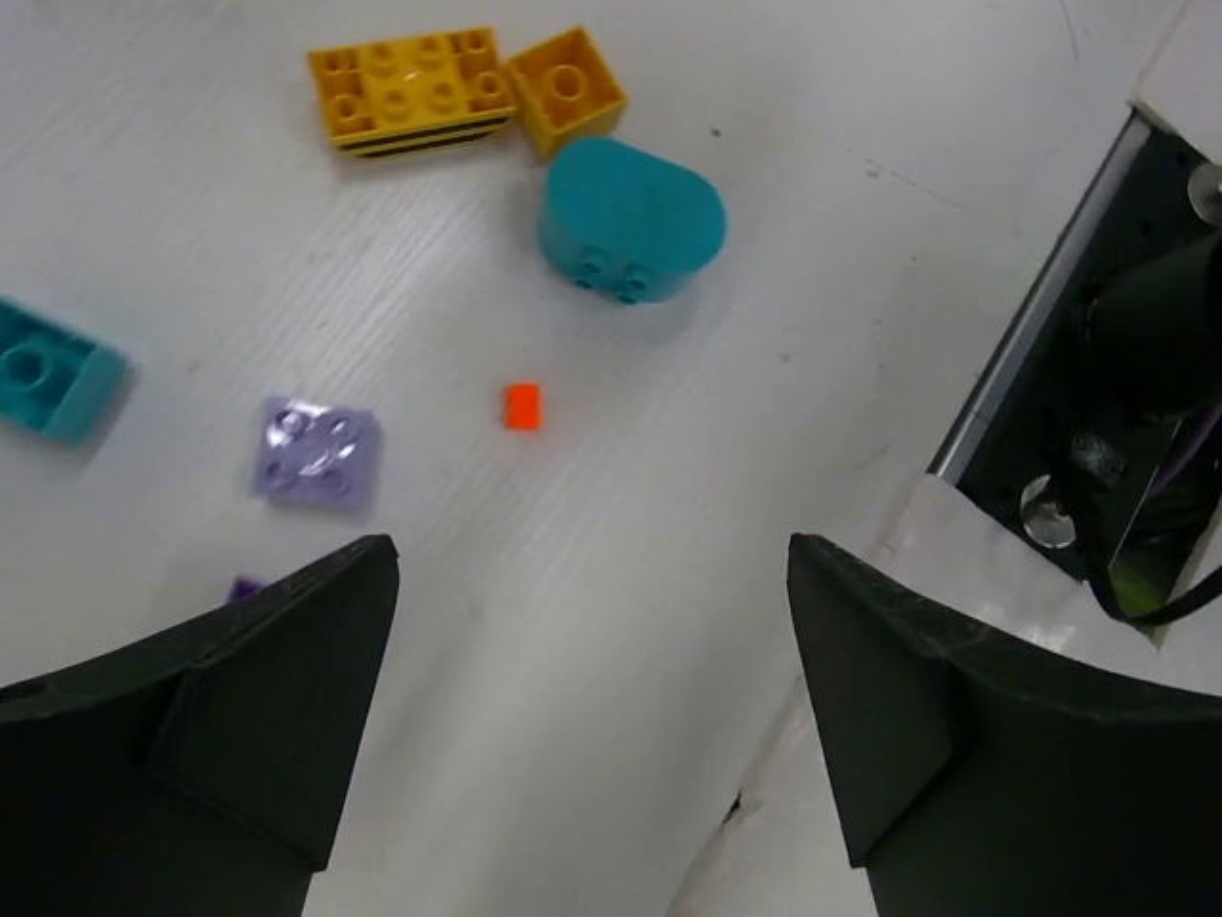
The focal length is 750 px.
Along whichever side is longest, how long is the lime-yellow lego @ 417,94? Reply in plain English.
Around 6.1 centimeters, longest side.
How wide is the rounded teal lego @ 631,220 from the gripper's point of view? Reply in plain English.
About 5.8 centimeters.
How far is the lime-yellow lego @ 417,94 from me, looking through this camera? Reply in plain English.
Roughly 24.6 centimeters from the viewpoint.
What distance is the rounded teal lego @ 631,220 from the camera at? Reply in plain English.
Somewhere near 24.5 centimeters.
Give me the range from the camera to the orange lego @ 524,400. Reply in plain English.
It's roughly 25.7 centimeters from the lens.
